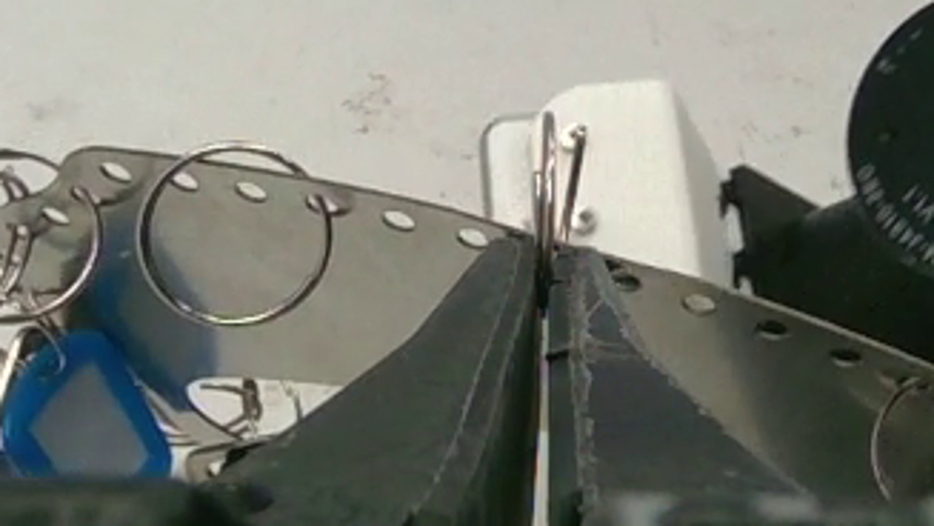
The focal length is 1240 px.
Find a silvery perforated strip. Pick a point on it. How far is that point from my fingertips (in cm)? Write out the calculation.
Where the fingertips would meet: at (547, 267), depth ≈ 14.9 cm
Silvery perforated strip: at (229, 241), depth ≈ 15.1 cm
Ahead = object depth - fingertip depth = 15.1 - 14.9 = 0.2 cm
Right of the fingertips ≈ -3.9 cm
Down from the fingertips ≈ -0.3 cm
Distance = √(ahead² + right² + down²) = √(0.2² + (-3.9)² + (-0.3)²) = 3.9 cm
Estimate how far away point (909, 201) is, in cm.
22.6
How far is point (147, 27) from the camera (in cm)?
57.1
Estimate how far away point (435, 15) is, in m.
0.592
